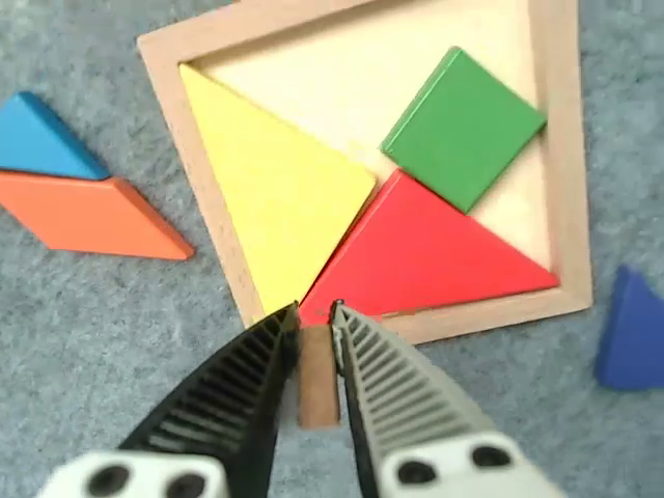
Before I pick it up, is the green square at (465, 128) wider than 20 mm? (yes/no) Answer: yes
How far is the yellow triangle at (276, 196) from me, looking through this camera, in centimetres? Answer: 14.8 cm or so.
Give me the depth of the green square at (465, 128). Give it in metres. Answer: I'd estimate 0.139 m.
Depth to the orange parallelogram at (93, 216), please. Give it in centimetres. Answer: I'd estimate 15.5 cm.
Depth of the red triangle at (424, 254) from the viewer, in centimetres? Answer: That's 15.5 cm.
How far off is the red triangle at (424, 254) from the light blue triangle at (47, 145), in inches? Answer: Around 4.9 in.
